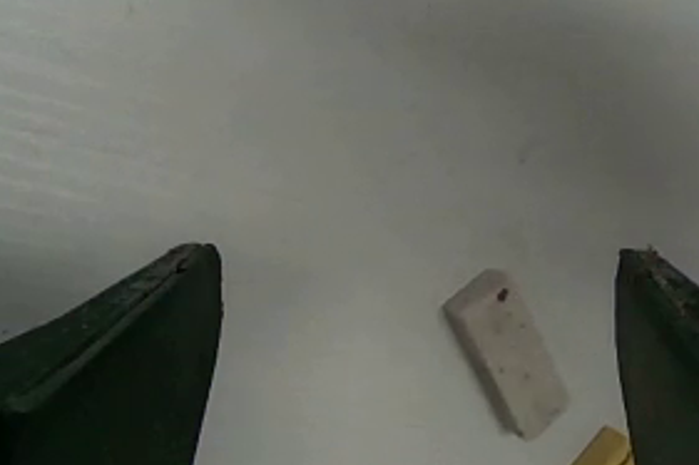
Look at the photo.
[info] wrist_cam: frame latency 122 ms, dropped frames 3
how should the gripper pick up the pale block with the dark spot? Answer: pinch it gently by its long sides
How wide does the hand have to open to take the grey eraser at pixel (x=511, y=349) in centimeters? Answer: 2.3 centimetres
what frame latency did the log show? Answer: 122 ms
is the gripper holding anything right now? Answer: no, it's open and empty
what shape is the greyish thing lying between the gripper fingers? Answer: a rectangular block
